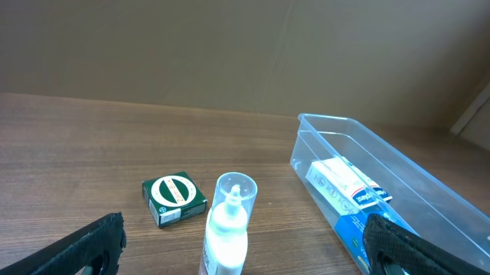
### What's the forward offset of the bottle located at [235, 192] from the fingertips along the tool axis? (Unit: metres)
0.071 m

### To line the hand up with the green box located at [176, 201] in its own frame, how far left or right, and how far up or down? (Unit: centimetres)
left by 8.5 cm, down by 13.4 cm

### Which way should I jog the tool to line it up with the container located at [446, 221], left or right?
right

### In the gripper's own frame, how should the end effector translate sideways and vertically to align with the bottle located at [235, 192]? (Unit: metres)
left by 0.006 m, down by 0.040 m

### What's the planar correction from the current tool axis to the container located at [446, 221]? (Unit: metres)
right by 0.255 m, down by 0.159 m

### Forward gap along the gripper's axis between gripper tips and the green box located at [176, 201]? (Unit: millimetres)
171 mm

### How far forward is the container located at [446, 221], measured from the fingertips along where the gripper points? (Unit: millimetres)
162 mm

